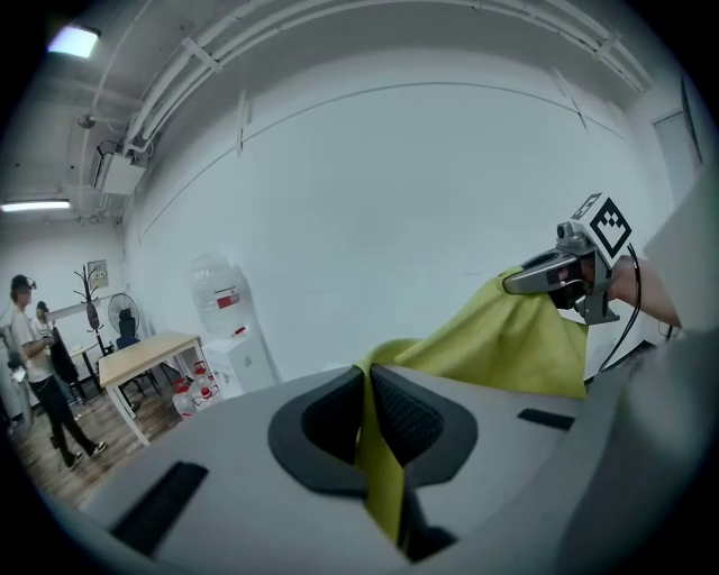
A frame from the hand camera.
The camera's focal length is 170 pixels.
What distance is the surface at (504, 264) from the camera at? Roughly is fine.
65 cm.

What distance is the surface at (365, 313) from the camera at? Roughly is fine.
83 cm.

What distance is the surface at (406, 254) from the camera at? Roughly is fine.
75 cm.

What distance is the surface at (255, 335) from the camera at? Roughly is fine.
96 cm.

